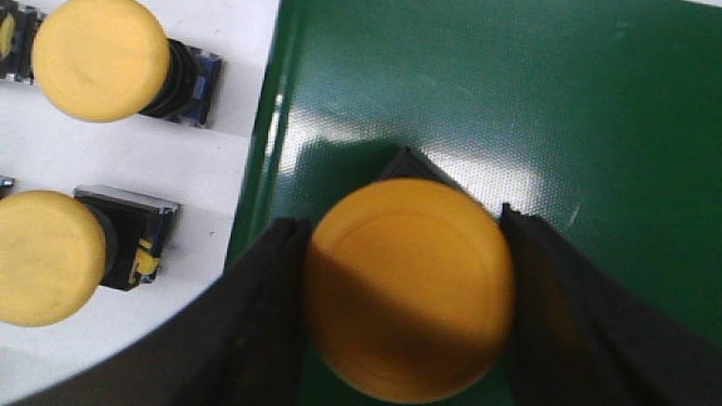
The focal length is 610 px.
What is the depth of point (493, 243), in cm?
11.2
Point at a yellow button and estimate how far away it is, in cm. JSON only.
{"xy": [408, 271], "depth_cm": 10.9}
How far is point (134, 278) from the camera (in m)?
0.214
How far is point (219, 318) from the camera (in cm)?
8.1
